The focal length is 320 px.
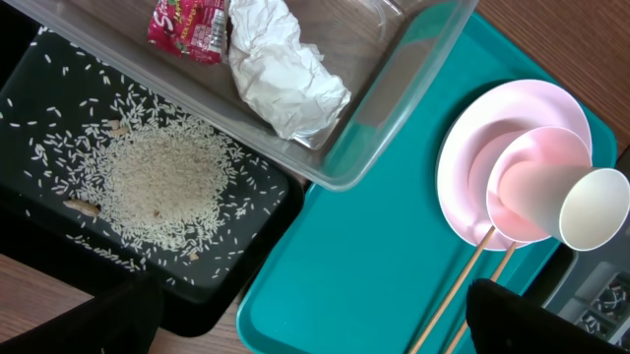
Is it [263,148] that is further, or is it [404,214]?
[404,214]

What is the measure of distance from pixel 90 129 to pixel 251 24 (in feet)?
0.558

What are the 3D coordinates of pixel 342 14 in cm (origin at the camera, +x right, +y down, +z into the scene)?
(2.3, -15.0, 29.1)

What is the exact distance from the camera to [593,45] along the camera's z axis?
0.345 metres

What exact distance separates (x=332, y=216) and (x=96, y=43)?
240mm

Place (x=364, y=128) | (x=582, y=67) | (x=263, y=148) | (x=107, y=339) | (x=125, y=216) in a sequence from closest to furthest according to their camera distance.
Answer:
(x=107, y=339), (x=263, y=148), (x=364, y=128), (x=125, y=216), (x=582, y=67)

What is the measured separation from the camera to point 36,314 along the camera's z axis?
1.021 ft

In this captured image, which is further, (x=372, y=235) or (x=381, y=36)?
(x=372, y=235)

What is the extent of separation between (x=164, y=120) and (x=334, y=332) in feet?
0.962

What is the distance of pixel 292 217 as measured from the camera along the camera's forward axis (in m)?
0.310

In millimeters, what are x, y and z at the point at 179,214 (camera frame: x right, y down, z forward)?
(-132, 36, 308)

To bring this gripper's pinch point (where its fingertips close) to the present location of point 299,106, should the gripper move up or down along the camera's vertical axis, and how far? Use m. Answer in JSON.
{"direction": "up", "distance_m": 0.092}

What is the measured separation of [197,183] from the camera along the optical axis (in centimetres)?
30.3

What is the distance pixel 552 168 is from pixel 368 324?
0.256 m

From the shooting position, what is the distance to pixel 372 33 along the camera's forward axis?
0.985ft

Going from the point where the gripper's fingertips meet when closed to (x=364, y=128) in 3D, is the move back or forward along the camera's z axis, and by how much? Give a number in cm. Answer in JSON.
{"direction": "forward", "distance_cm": 17.0}

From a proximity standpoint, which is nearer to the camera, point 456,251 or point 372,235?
point 372,235

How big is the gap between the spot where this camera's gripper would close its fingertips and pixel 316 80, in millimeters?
197

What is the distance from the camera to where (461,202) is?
1.123 feet

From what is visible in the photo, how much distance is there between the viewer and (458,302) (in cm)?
39.1

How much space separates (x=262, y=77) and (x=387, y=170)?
0.160 m

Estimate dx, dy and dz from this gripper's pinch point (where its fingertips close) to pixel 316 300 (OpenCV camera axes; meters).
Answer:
(0.001, 0.103, 0.261)

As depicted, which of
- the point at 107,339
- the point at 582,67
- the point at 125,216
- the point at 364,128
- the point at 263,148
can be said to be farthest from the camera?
the point at 582,67

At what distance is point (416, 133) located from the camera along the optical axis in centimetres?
33.0

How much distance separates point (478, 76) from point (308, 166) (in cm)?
22.2

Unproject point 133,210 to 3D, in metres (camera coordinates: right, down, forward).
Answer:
(-0.172, 0.031, 0.299)

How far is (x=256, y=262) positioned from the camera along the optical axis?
31.7cm
